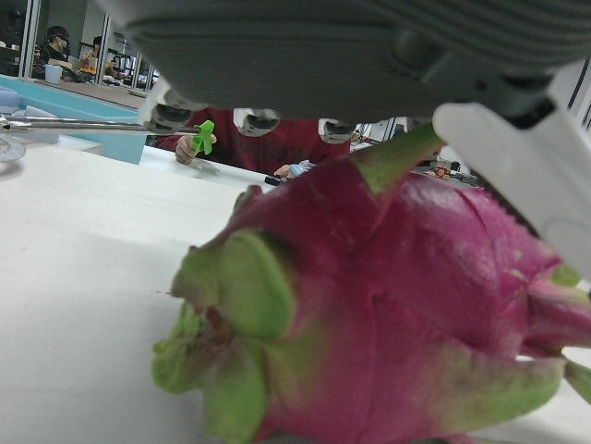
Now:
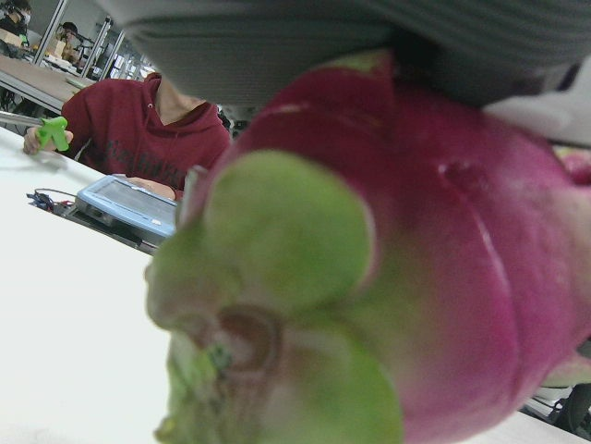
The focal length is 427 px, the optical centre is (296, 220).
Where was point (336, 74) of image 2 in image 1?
moved
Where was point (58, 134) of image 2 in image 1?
[207, 138]
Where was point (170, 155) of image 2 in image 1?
[292, 137]
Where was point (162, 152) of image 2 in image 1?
[285, 135]
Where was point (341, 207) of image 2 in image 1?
moved
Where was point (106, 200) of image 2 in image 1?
hidden
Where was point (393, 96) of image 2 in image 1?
moved
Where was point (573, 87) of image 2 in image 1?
out of view
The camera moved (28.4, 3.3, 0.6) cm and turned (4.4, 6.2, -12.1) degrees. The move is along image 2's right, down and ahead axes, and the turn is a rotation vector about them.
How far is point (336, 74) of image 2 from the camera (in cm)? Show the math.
Match in image 1: it moved, so can't triangulate
Depth by eye ~ 7.5 cm
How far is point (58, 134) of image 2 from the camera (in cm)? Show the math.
Match in image 1: (207, 138)
Lens distortion: small
Without the rotation = (207, 138) rotated by (-4.4, -6.2, 12.1) degrees = (176, 148)
Parallax in x = 176 - 58 = 118 px
Pixels from centre = 176 - 296 = -120 px
Depth = (focal length * move right - pixels from centre * move ahead) / parallax = (427 * 28.4 - (-120) * 0.6) / 118 = (12126.8 - (-72)) / 118 = 12198.8 / 118 = 103.4 cm
